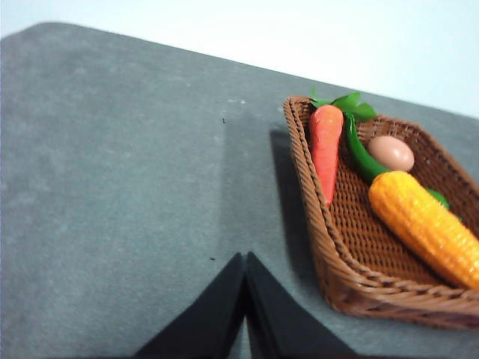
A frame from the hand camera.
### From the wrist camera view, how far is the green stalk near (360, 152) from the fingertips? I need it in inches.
13.0 in.

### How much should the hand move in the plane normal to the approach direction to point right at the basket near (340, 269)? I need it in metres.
Right by 0.057 m, down by 0.054 m.

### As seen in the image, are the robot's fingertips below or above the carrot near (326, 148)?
Below.

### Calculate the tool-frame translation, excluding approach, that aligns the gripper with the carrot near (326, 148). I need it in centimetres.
Right by 8.8 cm, down by 2.7 cm.

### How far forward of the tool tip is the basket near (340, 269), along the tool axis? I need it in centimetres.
7.2 cm.

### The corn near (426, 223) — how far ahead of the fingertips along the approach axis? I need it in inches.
6.3 in.

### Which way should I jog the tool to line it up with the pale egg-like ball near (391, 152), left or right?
Right.

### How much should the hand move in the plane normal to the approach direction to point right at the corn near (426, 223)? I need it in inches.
Right by 6.2 in, down by 2.7 in.

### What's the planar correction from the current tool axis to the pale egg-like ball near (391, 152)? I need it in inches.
Right by 7.0 in, down by 1.7 in.

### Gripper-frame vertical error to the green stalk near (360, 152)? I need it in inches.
Down by 1.7 in.

